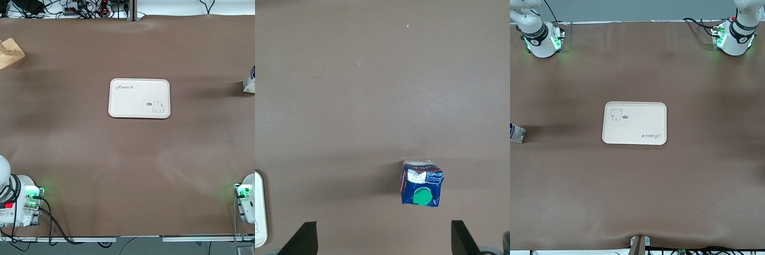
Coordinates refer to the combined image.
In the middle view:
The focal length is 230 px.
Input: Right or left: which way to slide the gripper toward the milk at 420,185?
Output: Right.
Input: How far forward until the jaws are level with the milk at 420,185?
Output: Approximately 0.237 metres.
